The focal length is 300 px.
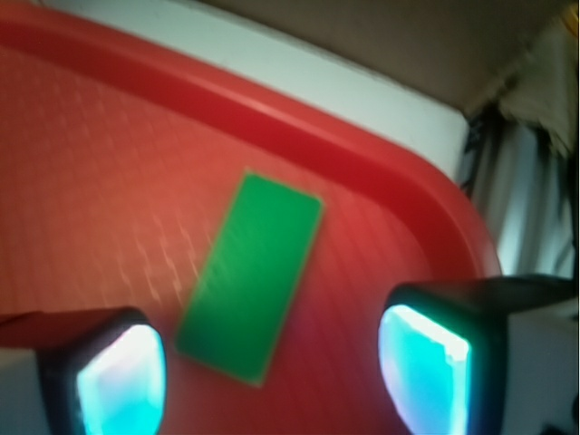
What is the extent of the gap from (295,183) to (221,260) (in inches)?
1.59

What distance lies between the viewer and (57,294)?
0.317 feet

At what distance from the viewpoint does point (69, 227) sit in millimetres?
102

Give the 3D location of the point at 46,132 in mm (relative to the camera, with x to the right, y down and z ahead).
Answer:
(-88, -34, 108)

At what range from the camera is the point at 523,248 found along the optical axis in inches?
4.17

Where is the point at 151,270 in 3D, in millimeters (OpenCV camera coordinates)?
(-42, 17, 102)

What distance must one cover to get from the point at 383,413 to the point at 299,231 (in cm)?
7.0

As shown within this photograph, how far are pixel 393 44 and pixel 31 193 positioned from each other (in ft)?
0.502

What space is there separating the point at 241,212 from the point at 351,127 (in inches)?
1.89

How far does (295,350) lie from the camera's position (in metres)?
0.101

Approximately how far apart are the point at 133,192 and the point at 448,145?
13.1 cm

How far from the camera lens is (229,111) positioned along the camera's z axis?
0.107m

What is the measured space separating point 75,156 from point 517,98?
0.179 meters

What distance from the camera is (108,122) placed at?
4.39 inches

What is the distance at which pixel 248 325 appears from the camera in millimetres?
95

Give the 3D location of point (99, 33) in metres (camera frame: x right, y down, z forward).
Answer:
(-0.065, -0.070, 0.103)

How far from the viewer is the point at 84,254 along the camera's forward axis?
100 millimetres

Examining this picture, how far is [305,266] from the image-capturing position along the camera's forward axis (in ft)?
0.353
